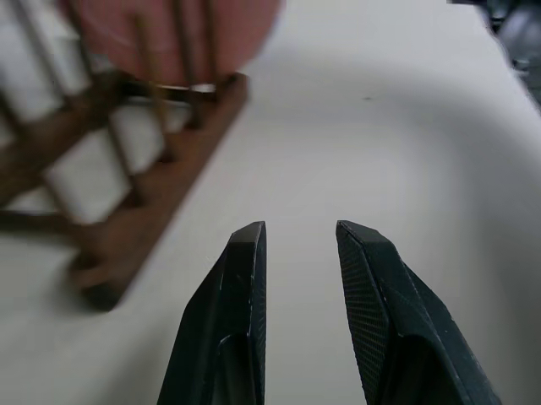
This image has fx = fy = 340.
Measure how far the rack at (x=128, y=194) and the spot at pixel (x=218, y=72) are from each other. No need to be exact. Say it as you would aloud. one hundred twenty-two millimetres
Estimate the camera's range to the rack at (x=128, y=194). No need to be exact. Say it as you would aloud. one hundred seventy-four millimetres
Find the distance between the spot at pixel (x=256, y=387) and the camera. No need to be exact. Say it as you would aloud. sixty-five millimetres
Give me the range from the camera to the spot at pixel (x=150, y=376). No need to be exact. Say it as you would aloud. one hundred thirty millimetres
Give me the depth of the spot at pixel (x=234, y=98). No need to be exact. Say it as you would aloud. two hundred sixty-two millimetres
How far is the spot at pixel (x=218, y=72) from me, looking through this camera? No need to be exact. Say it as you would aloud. two hundred forty-six millimetres
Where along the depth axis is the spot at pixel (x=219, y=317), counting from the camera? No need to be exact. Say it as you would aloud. sixty-three millimetres
